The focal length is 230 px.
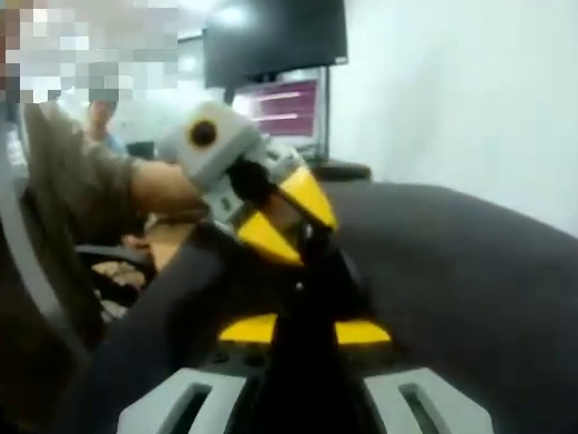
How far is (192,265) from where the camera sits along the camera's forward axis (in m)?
0.210

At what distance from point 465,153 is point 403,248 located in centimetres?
58.8

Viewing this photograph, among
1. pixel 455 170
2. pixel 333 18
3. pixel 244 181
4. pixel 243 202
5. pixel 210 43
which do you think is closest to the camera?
pixel 243 202

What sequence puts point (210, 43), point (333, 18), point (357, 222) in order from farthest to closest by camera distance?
point (210, 43), point (333, 18), point (357, 222)

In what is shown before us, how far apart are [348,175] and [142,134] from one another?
8.495 feet

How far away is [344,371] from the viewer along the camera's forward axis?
0.061m

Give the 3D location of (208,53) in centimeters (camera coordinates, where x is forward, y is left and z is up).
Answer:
(81.9, 37.7, 72.0)

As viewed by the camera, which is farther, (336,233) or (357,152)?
(357,152)

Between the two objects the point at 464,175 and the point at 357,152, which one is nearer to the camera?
the point at 464,175

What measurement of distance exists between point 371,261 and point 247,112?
2.679 ft

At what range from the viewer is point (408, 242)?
0.834ft

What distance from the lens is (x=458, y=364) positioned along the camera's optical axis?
83 mm

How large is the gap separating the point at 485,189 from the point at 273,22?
0.892 metres

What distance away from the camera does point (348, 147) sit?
5.909 feet

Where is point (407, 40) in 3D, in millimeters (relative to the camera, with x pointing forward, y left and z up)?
(724, -515, 787)

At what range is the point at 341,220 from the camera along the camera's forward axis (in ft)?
1.136

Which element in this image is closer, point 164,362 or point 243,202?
point 164,362

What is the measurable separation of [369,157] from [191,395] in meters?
1.509

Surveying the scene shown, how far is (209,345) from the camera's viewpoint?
116 millimetres

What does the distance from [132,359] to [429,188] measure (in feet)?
2.673

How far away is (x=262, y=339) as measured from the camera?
83 millimetres

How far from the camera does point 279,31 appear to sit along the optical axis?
63.0cm

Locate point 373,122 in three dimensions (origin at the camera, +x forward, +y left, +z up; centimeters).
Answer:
(127.2, -50.4, 57.0)
